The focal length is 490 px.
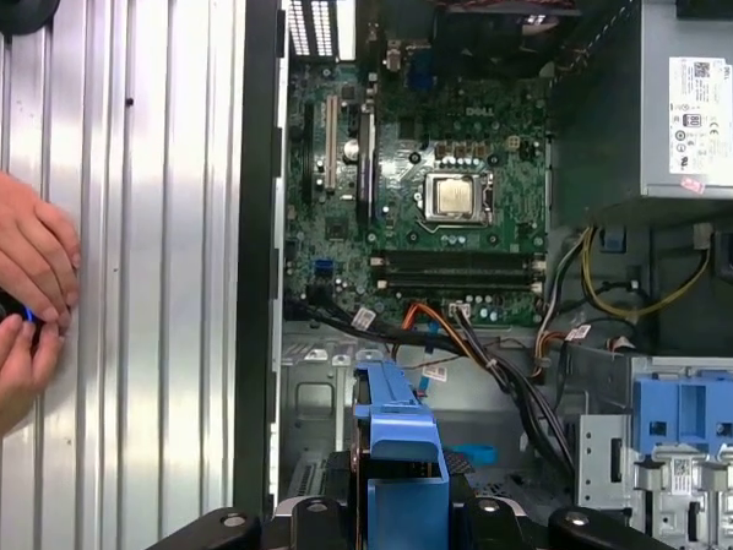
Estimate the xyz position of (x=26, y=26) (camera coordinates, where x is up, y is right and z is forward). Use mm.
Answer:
(244, -333, 475)

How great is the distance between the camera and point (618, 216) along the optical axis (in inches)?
15.70

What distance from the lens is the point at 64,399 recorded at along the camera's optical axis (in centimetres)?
46.2

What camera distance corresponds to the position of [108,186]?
1.556ft

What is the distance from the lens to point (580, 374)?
38.1cm

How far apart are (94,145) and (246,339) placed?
1.032ft

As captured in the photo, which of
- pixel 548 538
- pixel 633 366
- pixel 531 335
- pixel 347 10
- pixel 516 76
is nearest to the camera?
pixel 548 538

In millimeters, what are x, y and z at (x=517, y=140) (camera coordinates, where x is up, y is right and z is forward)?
(125, 140, 453)

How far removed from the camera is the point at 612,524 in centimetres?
10.4

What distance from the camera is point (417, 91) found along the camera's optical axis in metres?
0.465

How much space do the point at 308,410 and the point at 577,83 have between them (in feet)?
1.250

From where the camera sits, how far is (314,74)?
0.464 m

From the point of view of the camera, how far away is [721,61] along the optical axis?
1.067ft

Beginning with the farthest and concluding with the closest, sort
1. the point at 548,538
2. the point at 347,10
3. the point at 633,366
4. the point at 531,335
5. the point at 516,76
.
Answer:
the point at 531,335
the point at 516,76
the point at 347,10
the point at 633,366
the point at 548,538

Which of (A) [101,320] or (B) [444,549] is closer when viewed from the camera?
(B) [444,549]

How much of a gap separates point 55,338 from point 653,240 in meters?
0.574

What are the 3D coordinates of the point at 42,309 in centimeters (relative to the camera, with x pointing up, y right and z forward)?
(-3.1, -29.2, 43.0)

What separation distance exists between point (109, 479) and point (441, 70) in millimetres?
490

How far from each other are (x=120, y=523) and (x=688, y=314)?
554 mm

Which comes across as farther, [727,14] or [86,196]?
[86,196]

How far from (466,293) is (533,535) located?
0.350m

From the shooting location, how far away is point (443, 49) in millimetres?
386
